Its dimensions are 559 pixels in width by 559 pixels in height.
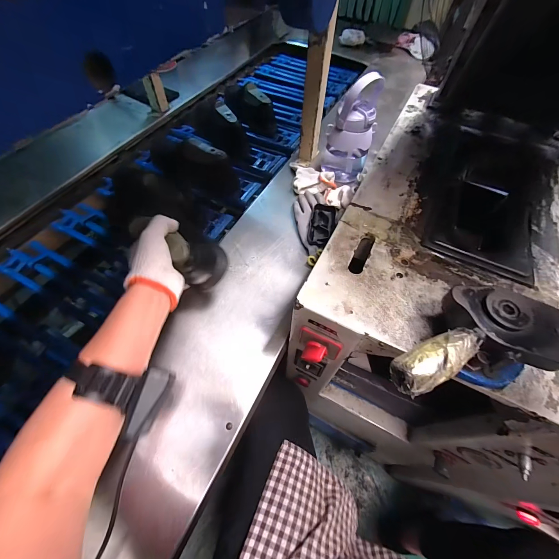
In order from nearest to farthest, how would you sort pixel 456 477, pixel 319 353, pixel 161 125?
pixel 319 353
pixel 456 477
pixel 161 125

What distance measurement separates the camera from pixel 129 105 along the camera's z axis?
902 millimetres

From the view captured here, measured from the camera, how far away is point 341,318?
33.1 cm

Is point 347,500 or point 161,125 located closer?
point 347,500

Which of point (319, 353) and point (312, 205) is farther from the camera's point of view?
point (312, 205)

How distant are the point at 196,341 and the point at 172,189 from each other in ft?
1.04

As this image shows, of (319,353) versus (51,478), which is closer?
(51,478)

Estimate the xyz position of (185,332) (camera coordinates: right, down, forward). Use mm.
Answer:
(-167, 94, 477)

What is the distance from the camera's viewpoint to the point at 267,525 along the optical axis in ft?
1.38

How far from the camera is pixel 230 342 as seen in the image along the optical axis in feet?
1.55

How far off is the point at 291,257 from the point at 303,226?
0.271ft

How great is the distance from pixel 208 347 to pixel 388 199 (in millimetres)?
395

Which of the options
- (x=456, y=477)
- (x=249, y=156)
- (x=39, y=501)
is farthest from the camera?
(x=249, y=156)

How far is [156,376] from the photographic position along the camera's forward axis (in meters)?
0.30

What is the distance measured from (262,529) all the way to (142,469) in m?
0.21

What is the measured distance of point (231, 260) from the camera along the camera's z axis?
1.840 feet

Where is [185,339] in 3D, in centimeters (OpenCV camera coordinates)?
(-16.3, 10.5, 46.9)

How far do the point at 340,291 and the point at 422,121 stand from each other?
1.645ft

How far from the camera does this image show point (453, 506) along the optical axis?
87.3 centimetres

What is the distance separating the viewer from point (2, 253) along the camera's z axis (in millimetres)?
621

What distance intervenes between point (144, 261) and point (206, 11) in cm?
29.7

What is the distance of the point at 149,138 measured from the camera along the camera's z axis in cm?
86.6

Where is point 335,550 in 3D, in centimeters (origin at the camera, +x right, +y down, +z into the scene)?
(8.7, 42.3, 42.1)
